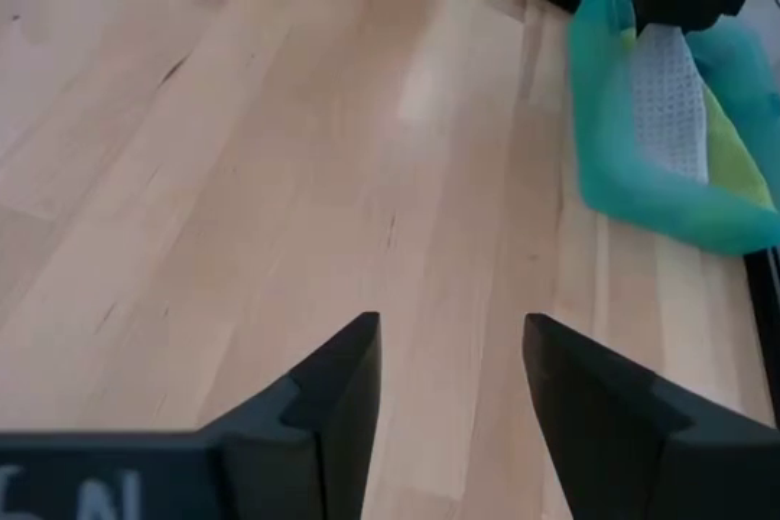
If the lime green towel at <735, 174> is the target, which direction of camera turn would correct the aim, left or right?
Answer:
Right
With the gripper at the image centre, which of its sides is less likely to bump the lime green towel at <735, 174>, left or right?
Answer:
Left
